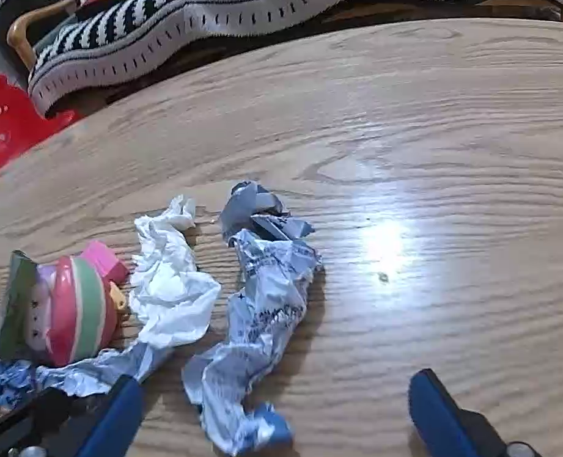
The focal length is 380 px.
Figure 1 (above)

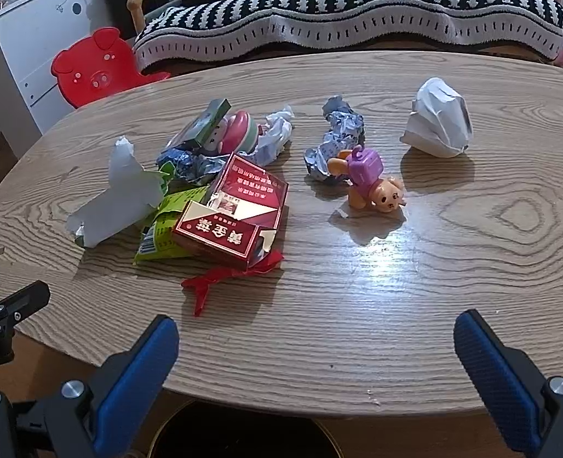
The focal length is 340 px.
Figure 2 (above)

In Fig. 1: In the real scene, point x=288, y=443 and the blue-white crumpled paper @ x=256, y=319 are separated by 5.1 cm, point to point.
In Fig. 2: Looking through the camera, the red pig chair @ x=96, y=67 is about 104.6 cm away.
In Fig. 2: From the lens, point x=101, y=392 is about 7.0 cm away.
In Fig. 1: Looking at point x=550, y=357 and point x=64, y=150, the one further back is point x=64, y=150.
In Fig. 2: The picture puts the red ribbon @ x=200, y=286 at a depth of 24.7 cm.
